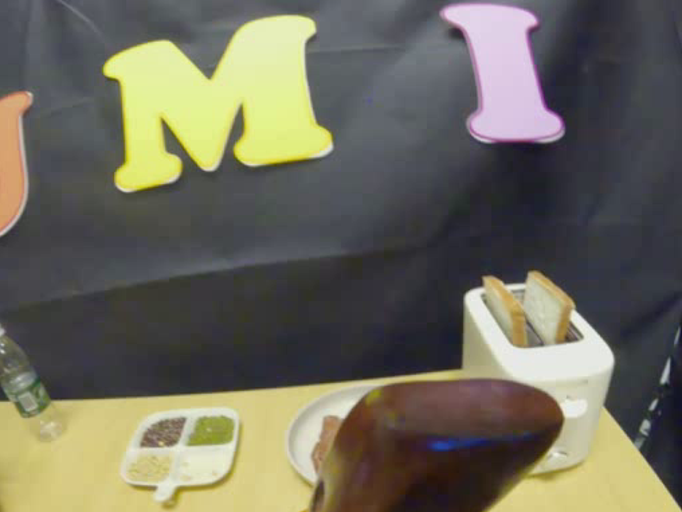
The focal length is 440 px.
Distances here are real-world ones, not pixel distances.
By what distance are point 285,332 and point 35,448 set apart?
493 millimetres

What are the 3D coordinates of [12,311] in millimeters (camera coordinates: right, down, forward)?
(-626, 78, 645)

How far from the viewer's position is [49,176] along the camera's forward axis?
0.613 m

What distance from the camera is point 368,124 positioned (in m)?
0.660

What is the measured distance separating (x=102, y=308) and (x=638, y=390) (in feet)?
3.860

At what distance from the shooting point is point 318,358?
28.69 inches

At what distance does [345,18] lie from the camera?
0.629 m

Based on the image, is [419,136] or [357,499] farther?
[419,136]

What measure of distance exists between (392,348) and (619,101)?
0.700m

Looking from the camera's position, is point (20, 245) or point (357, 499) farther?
point (20, 245)

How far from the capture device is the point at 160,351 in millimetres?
699

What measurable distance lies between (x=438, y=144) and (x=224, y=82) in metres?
0.358

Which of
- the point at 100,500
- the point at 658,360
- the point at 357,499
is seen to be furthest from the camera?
the point at 658,360

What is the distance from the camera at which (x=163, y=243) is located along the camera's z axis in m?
0.665

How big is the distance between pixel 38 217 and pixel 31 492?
0.509 m

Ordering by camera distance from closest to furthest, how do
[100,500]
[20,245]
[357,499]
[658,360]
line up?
[357,499] → [100,500] → [20,245] → [658,360]

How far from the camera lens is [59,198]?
0.624m

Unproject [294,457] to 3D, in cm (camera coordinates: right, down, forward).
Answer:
(-5.7, 27.0, 46.4)

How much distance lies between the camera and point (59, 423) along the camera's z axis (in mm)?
552

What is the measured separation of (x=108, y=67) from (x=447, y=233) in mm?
668

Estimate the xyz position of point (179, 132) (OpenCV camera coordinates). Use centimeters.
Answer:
(-25.6, -23.7, 64.3)

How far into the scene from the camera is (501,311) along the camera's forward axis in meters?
0.443

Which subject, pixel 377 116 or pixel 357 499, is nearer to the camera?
pixel 357 499
